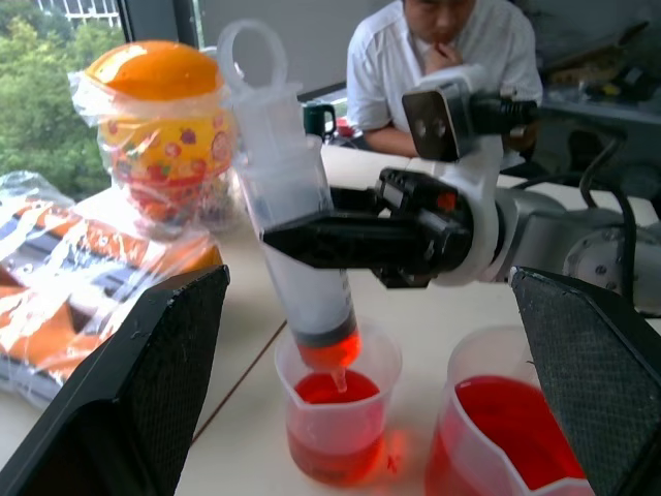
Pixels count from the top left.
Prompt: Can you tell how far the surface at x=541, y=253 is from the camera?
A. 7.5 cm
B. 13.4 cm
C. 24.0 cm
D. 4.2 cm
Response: C. 24.0 cm

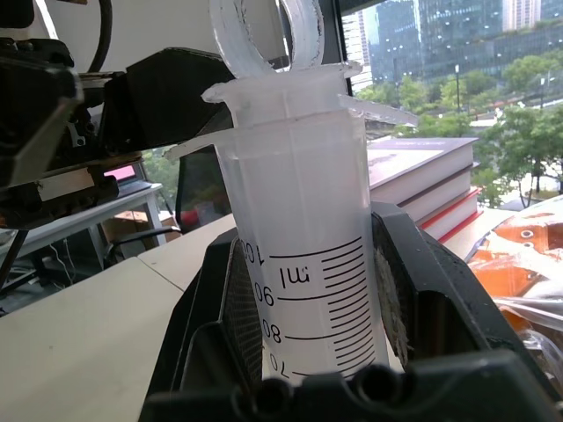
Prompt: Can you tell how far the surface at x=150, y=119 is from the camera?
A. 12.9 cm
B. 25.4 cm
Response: A. 12.9 cm

